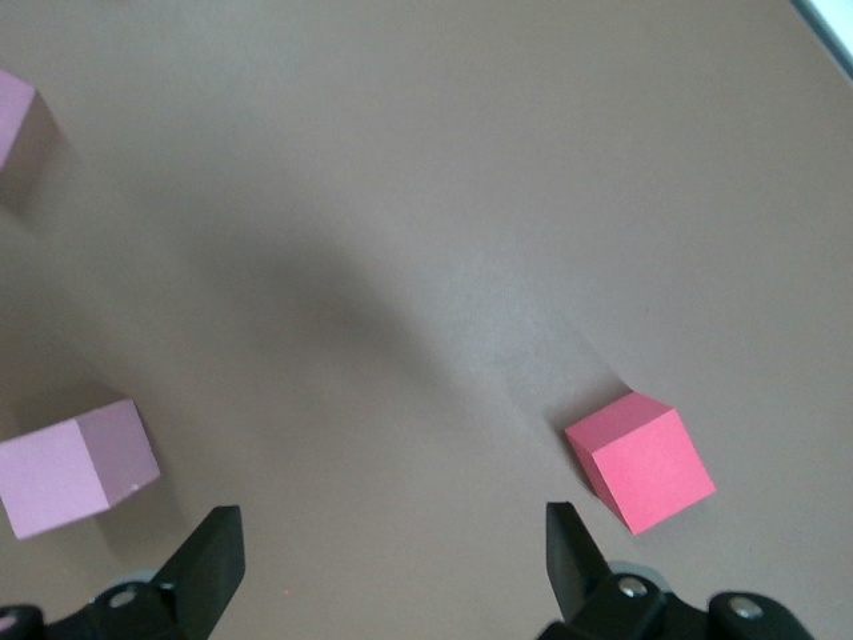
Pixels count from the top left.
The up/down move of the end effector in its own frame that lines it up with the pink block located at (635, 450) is 3.4 cm down.
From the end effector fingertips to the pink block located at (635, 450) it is 20.0 cm.
